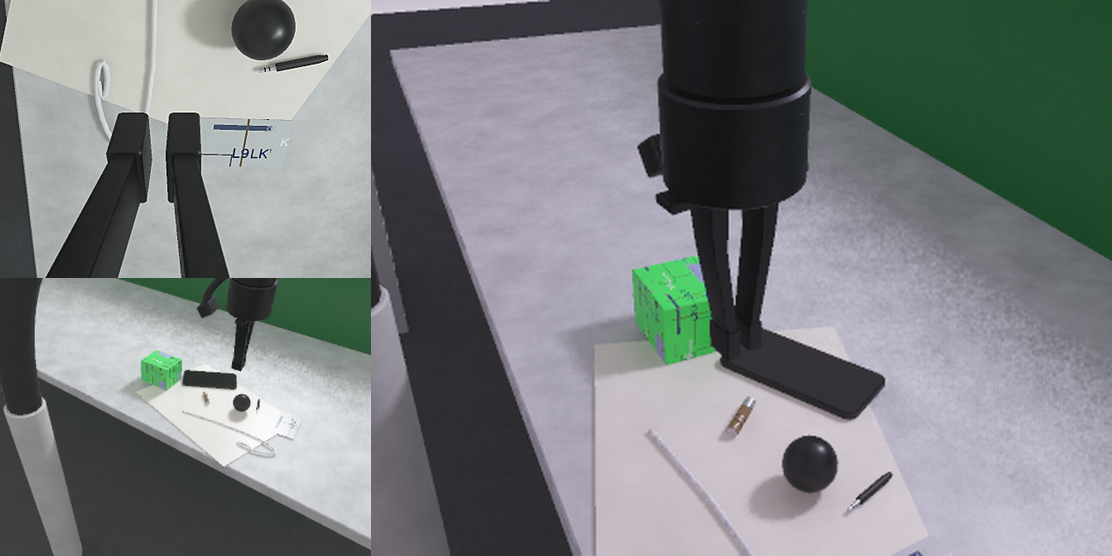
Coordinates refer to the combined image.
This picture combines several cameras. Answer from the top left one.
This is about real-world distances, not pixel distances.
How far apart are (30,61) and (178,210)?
8.94 inches

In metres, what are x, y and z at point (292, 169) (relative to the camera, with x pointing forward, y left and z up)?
(0.338, -0.104, -0.029)

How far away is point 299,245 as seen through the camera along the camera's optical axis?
408mm

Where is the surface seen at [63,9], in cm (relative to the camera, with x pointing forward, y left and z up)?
(23.8, 8.6, 9.2)

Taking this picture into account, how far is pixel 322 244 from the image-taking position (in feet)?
1.34

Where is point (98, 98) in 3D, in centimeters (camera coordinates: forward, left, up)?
(27.6, 7.1, 3.3)

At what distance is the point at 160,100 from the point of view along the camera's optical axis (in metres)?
0.28

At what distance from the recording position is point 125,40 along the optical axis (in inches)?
9.97

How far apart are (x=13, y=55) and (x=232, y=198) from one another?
241 mm

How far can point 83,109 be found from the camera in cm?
29.0

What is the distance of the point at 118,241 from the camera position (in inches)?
3.35

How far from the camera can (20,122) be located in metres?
0.29

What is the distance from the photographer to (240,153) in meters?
0.32

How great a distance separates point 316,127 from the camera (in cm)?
31.0
